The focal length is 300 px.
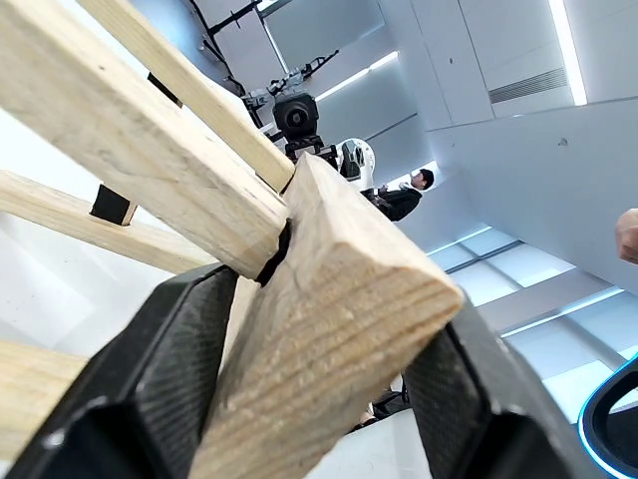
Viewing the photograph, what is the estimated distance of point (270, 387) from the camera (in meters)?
0.061

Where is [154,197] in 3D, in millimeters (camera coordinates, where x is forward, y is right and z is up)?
(70, -38, 13)

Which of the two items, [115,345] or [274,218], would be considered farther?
[274,218]

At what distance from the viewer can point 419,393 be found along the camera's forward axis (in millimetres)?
71

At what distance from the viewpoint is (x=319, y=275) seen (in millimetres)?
56

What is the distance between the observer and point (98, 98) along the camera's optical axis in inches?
2.41

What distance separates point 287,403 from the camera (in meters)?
0.063

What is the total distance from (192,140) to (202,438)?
2.58 inches

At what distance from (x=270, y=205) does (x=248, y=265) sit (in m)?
0.017

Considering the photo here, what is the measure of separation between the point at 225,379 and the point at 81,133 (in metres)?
0.061

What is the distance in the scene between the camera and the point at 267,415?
63 mm

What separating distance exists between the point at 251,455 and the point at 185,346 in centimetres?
2.8

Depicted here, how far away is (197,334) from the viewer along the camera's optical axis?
2.61 inches

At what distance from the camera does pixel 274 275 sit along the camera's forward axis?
0.261 feet

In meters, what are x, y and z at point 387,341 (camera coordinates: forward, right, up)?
(0.060, 0.014, -0.017)

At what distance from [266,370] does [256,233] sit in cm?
3.4

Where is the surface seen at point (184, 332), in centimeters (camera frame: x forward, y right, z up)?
(6.2, -2.7, -1.6)

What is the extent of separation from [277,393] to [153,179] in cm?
5.4

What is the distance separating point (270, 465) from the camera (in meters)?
0.067
